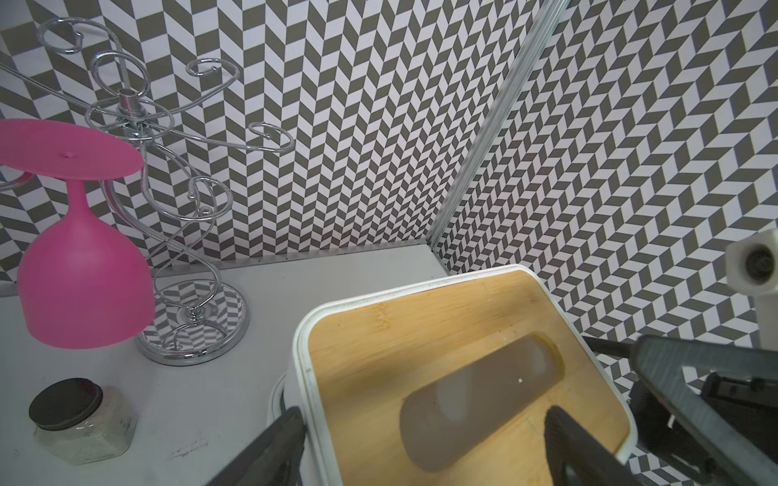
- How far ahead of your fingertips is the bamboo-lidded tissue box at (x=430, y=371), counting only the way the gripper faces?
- Approx. 0.034 m.
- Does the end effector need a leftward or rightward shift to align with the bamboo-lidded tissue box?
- Right.
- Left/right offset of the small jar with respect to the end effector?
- Left: 0.325 m.
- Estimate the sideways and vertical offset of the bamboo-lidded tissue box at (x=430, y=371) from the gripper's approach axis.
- Right: 0.012 m / down: 0.021 m.
